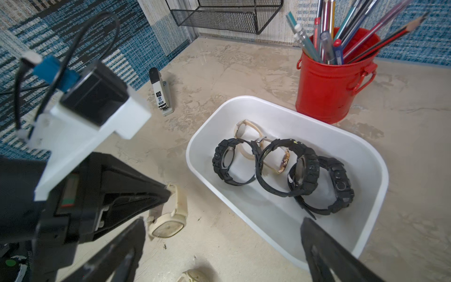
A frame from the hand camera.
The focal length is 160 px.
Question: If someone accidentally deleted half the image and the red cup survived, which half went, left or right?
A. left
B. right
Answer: A. left

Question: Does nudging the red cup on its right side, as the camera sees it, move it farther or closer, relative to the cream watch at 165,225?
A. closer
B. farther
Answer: A. closer

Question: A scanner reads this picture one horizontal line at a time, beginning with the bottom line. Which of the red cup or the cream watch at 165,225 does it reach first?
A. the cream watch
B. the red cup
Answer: A. the cream watch

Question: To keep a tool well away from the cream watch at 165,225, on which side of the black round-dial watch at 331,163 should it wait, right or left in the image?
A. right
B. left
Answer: A. right

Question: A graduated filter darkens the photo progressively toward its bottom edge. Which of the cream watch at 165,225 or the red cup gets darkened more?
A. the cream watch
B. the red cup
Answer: A. the cream watch

